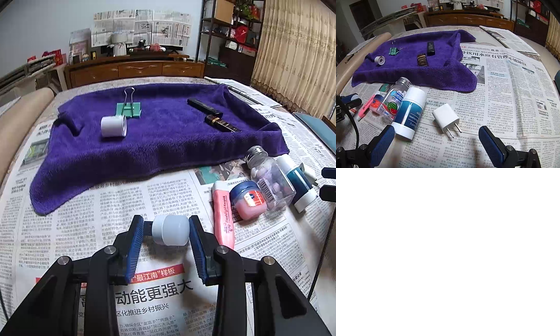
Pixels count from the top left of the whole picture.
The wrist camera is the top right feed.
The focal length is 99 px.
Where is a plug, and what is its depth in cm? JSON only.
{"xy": [445, 118], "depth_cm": 12.5}
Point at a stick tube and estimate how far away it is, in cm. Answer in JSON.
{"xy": [410, 111], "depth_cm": 13.2}
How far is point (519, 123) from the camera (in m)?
0.12
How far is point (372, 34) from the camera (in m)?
1.21
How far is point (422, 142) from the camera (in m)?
0.14
